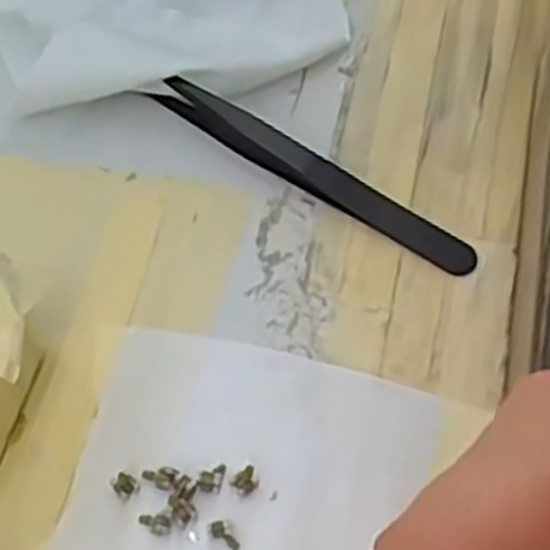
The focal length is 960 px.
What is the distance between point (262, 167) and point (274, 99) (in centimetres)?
2.4

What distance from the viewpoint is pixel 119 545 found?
8.99 inches

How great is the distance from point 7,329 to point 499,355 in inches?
4.95

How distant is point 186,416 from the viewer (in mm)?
246

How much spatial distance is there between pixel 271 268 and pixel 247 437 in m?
0.05

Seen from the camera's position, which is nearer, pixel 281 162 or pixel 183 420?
pixel 183 420

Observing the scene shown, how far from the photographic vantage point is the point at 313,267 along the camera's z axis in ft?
0.88

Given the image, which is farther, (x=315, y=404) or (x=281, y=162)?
(x=281, y=162)

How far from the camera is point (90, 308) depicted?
0.864 ft

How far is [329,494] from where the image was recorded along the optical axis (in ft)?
0.77

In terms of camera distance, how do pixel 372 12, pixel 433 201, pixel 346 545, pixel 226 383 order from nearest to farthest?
1. pixel 346 545
2. pixel 226 383
3. pixel 433 201
4. pixel 372 12

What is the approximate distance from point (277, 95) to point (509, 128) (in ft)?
0.24

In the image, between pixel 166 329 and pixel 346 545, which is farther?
pixel 166 329

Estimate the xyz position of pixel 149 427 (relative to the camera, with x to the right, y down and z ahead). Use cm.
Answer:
(-3.2, 3.9, 24.5)

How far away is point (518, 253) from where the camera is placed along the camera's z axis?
27.0cm

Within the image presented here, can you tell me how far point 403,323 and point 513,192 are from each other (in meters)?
0.06

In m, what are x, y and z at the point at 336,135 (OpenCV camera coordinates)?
(0.019, -0.042, 0.291)

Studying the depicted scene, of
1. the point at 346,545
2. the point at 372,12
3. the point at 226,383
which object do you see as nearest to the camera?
the point at 346,545

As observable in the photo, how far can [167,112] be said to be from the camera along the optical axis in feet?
0.98

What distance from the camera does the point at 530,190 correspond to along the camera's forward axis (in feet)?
0.93

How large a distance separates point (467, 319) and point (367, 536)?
2.61 inches

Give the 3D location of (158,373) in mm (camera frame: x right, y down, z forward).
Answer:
(-31, 26, 253)

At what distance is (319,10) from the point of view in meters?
0.32
